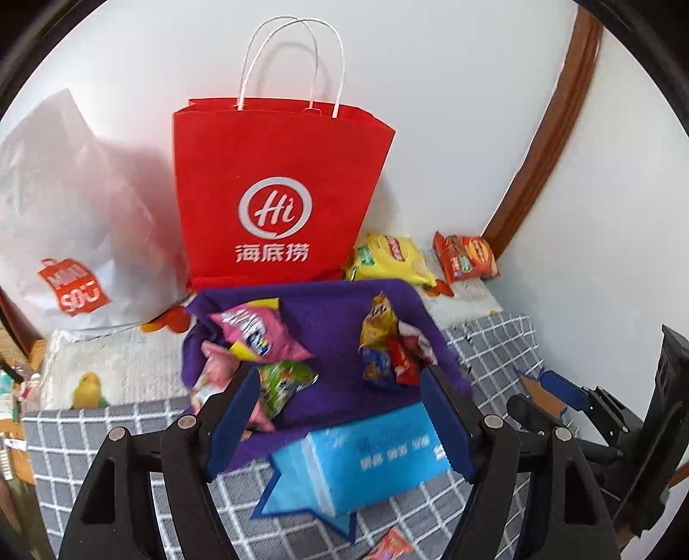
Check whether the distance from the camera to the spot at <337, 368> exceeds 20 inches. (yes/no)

no

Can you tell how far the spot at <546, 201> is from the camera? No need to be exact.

roughly 18 inches

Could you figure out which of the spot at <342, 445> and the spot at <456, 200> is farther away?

the spot at <456, 200>

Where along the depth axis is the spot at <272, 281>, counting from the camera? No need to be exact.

roughly 14 inches

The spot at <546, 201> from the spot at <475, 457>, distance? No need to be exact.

roughly 27 inches

